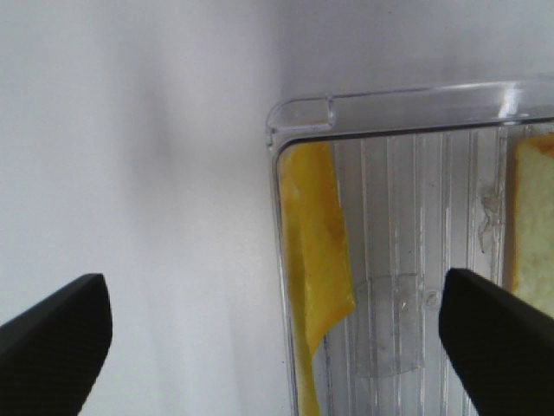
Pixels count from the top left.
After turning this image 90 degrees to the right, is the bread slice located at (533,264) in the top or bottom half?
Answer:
bottom
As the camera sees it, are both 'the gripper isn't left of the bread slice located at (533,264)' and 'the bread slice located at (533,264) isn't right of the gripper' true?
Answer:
no
